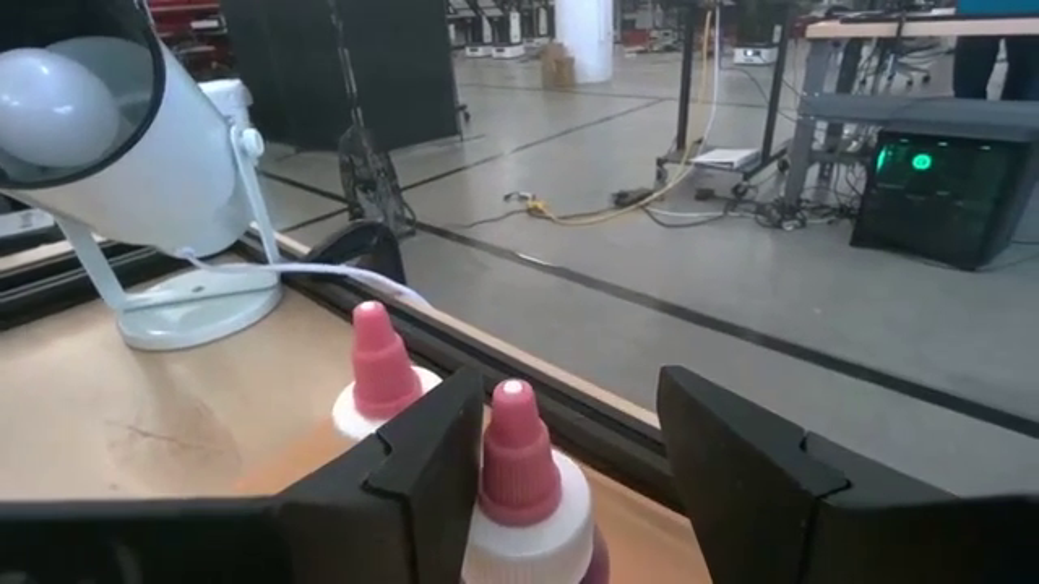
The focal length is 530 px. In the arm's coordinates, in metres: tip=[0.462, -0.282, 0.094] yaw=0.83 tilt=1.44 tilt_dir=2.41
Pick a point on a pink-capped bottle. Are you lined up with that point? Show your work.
Pink-capped bottle: at (523, 485)
Spot straight below the gripper: below the picture
Gap right in the picture: about -0.010 m
Gap up in the picture: about -0.021 m (measured in the arm's xy plane; from this camera angle, the point appears above the landing spot)
Picture right, in the arm's axes = (cos(yaw), sin(yaw)) = (cos(0.83), sin(0.83)) = (0.675, 0.738)
Picture up, in the arm's axes = (-sin(yaw), cos(yaw)) = (-0.738, 0.675)
Move = gap right * picture right + gap up * picture up = -0.010 * (0.675, 0.738) + (-0.021) * (-0.738, 0.675) = (0.009, -0.022) m
New position = tip + move = (0.462, -0.282) + (0.009, -0.022) = (0.471, -0.304) m
Length of the move = sqrt(0.009^2 + (-0.022)^2) = 0.024 m
Lined up (within 0.02 m)? 0.024 >= 0.02, so no
